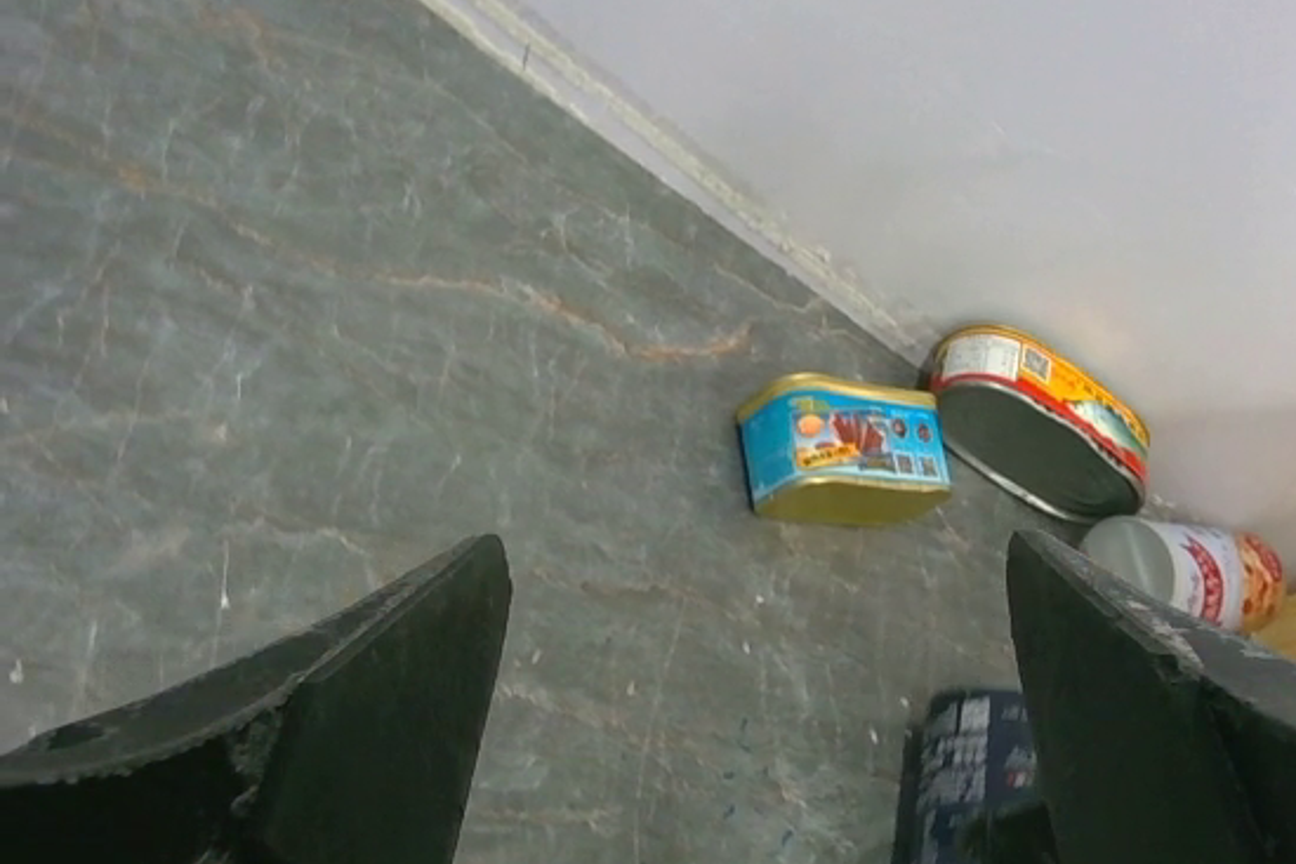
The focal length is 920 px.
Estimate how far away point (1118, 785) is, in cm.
10.3
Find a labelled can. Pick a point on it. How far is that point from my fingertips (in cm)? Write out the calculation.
Where the fingertips would meet: pixel (754, 555), depth ~ 14.9 cm
Labelled can: pixel (1028, 420), depth ~ 48.9 cm
Ahead = object depth - fingertip depth = 48.9 - 14.9 = 34.0 cm
Right of the fingertips ~ 14.0 cm
Down from the fingertips ~ -2.8 cm
Total distance = sqrt(ahead**2 + right**2 + down**2) = sqrt(34.0**2 + 14.0**2 + (-2.8)**2) = 36.9 cm
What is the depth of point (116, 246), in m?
0.321
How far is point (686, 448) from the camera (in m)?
0.422
